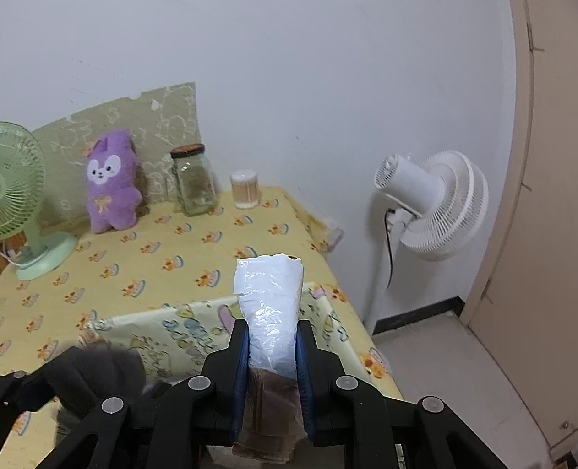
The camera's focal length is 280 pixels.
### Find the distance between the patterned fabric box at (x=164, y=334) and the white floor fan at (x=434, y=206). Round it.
61 cm

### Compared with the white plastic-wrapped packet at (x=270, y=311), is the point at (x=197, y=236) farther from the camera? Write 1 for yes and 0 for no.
1

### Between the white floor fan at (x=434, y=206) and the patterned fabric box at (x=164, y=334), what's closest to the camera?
the patterned fabric box

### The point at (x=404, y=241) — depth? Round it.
66 cm

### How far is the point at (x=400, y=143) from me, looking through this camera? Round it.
73 cm

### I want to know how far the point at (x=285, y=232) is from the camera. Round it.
48 cm

